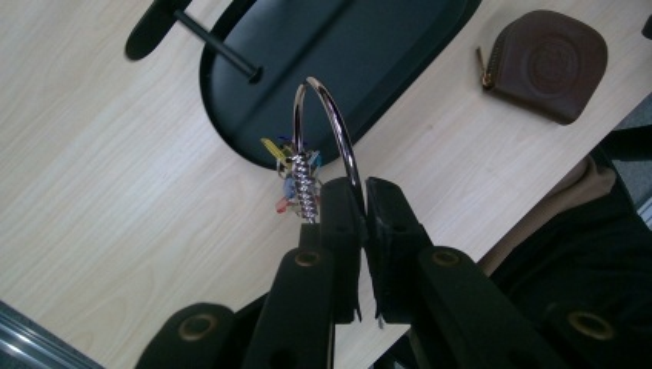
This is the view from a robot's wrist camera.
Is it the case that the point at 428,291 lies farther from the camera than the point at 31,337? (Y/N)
N.
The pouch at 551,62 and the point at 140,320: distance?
Roughly 47.1 cm.
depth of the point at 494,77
Roughly 31.2 cm.
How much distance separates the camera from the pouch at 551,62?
Roughly 31.0 cm.
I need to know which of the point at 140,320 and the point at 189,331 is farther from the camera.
The point at 140,320.
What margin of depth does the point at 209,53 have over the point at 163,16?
Roughly 16.7 cm.
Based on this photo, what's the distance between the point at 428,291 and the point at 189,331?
Roughly 4.4 cm.
